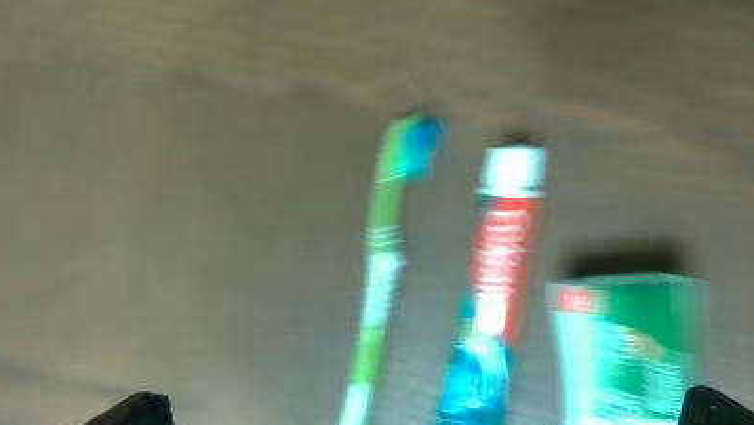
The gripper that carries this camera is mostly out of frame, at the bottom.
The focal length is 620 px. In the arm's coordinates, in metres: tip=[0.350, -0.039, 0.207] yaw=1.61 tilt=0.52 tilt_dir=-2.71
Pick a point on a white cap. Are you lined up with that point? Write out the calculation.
White cap: at (513, 166)
Where the gripper would land: (496, 284)
Error right in the image ≈ 0.007 m
Error up in the image ≈ 0.055 m
Image right, in the arm's axes = (cos(yaw), sin(yaw)) = (cos(1.61), sin(1.61)) = (-0.039, 0.999)
Image up, in the arm's axes = (-sin(yaw), cos(yaw)) = (-0.999, -0.039)
Move = error right × image right + error up × image up = 0.007 × (-0.039, 0.999) + 0.055 × (-0.999, -0.039) = (-0.055, 0.005) m
Goal = tip + move = (0.350, -0.039) + (-0.055, 0.005) = (0.295, -0.034) m
Length of the move = √((-0.055)² + 0.005²) = 0.055 m
Lined up (within 0.02 m)? 0.055 ≥ 0.02, so no
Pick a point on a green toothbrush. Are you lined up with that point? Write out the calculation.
Green toothbrush: at (412, 134)
Where the gripper would land: (496, 284)
Error right in the image ≈ -0.044 m
Error up in the image ≈ 0.073 m
Image right, in the arm's axes = (cos(yaw), sin(yaw)) = (cos(1.61), sin(1.61)) = (-0.039, 0.999)
Image up, in the arm's axes = (-sin(yaw), cos(yaw)) = (-0.999, -0.039)
Move = error right × image right + error up × image up = -0.044 × (-0.039, 0.999) + 0.073 × (-0.999, -0.039) = (-0.071, -0.047) m
Goal = tip + move = (0.350, -0.039) + (-0.071, -0.047) = (0.279, -0.086) m
Length of the move = √((-0.071)² + (-0.047)²) = 0.085 m
Lined up (within 0.02 m)? 0.085 ≥ 0.02, so no
